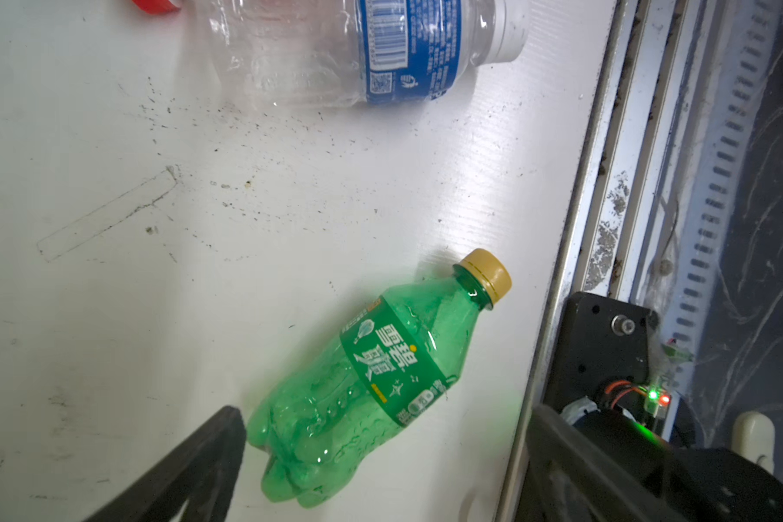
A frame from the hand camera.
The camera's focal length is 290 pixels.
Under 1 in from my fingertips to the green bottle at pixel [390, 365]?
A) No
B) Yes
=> A
